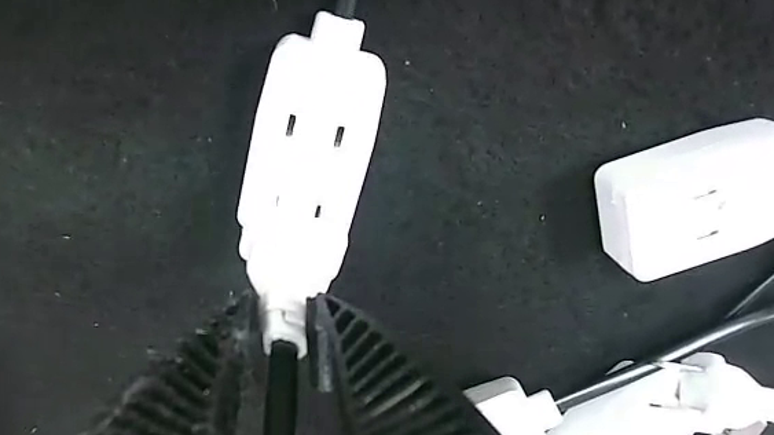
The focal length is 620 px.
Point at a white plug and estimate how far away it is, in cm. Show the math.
Location: (683, 204)
Edge pixels: (673, 141), (713, 260)
Apparent size = √((713 − 673)² + (260 − 141)²) = 126 px
Actual size ≈ 3.3 cm
Depth = focal length × actual size ÷ apparent size = 620 × 3.3 ÷ 126 = 16.2 cm
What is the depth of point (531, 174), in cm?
17.5
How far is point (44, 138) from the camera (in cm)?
16.7
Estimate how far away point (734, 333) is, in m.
0.19
